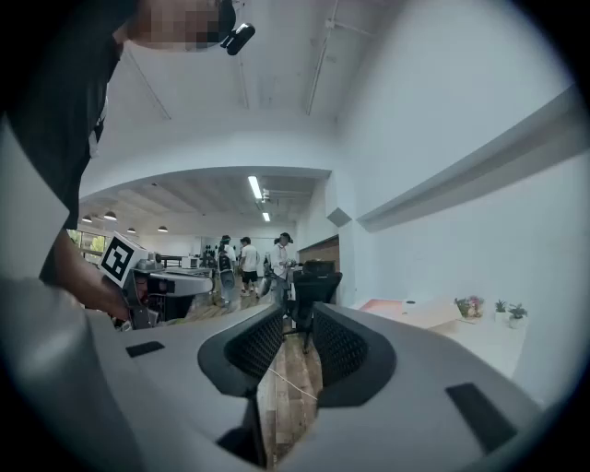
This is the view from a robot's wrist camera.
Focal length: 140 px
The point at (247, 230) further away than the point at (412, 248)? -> yes
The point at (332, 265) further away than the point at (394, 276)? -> yes
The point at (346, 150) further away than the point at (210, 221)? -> no
